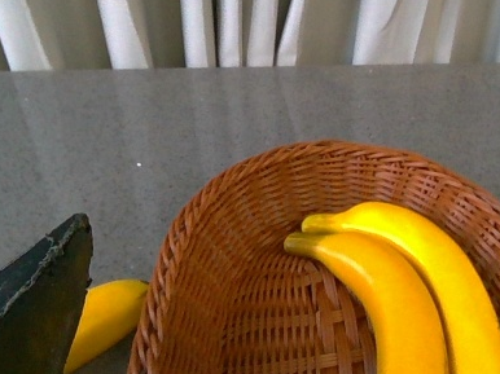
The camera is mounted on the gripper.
How much does the wrist need to advance for the fingertips to be even with the wicker basket at (226,319) (inches)? Digits only. 6.0
Is the wicker basket at (226,319) left or right of the gripper, and by how much (inches)? Digits only. Positive means right. -1.3
The wicker basket at (226,319) relative to the end effector axis, up/down, as seen from the wrist camera (inches)? Digits only. Positive means up. -8.6
